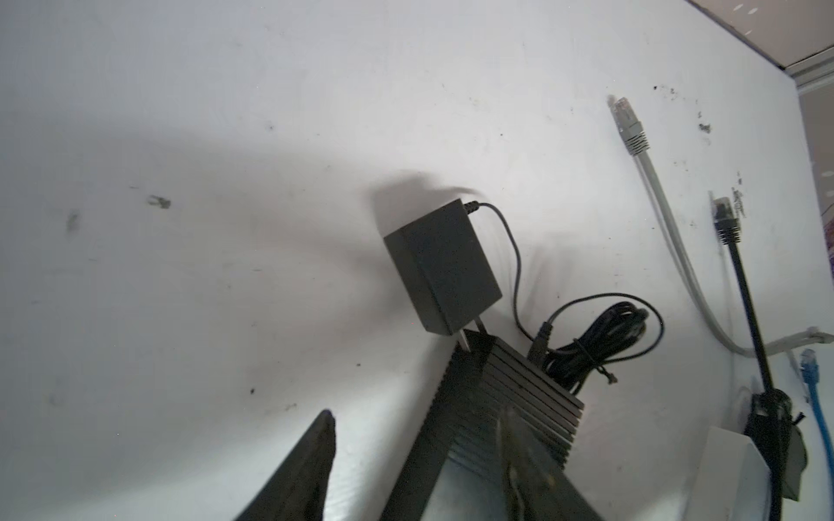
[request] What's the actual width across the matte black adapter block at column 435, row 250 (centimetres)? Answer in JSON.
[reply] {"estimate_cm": 3.9}
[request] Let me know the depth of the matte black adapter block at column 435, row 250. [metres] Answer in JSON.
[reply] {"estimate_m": 0.126}
